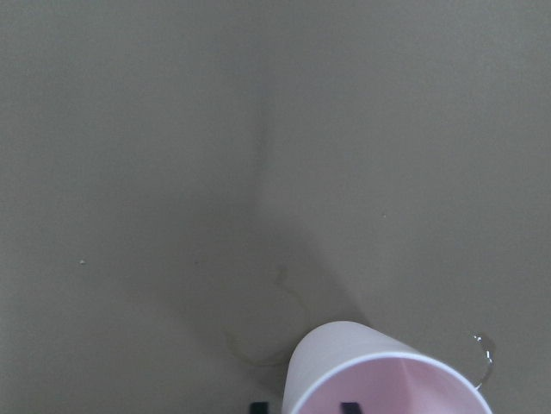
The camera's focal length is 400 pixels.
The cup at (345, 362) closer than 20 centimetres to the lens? Yes.
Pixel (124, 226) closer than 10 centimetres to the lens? No.
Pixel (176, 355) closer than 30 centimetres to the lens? Yes.
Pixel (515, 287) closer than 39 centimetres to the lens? Yes.
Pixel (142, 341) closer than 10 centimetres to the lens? No.
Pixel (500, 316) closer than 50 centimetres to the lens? Yes.
